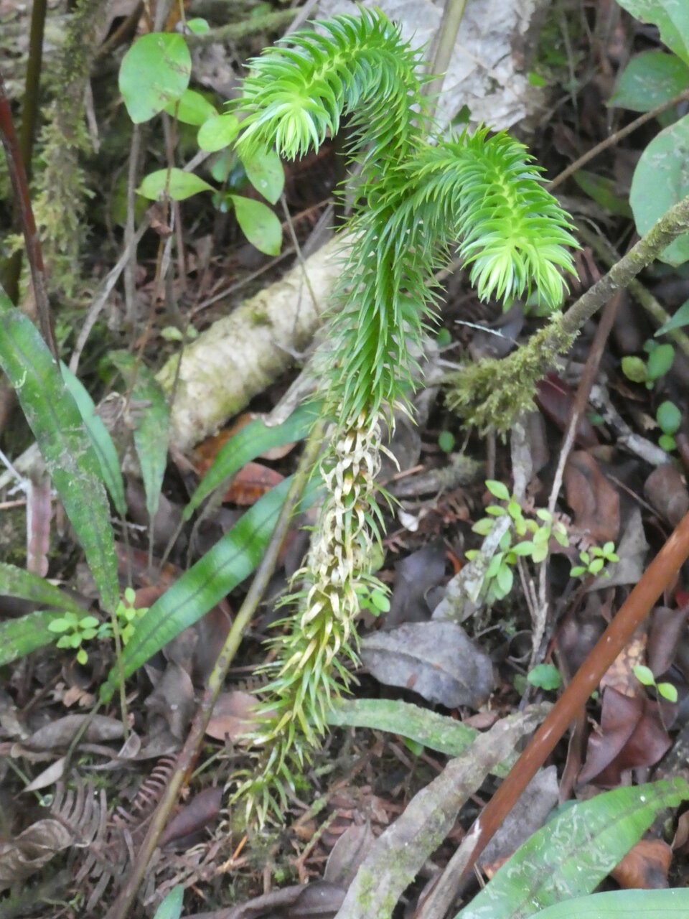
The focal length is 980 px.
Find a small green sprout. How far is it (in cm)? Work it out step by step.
Location: (507, 542)
Edges: (489, 604), (521, 505)
Size in pixels = √((521 - 489)² + (604 - 505)²) = 104 px
True size ≈ 4.8 cm
Distance = focal length × true size / size in pixels = 980 × 4.8 / 104 = 45.2 cm
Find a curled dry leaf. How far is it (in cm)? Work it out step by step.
Location: (430, 663)
Edges: (361, 642), (494, 681)
Size in pixels = √((494 - 361)² + (681 - 642)²) = 139 px
True size ≈ 6.2 cm
Distance = focal length × true size / size in pixels = 980 × 6.2 / 139 = 43.7 cm
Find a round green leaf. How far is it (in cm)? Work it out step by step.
Location: (153, 75)
Edges: (131, 120), (174, 34)
Size in pixels = √((174 - 131)² + (120 - 34)²) = 96 px
True size ≈ 4.0 cm
Distance = focal length × true size / size in pixels = 980 × 4.0 / 96 = 40.8 cm
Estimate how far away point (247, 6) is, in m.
0.564
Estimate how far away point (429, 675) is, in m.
0.439
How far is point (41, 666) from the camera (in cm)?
44.9
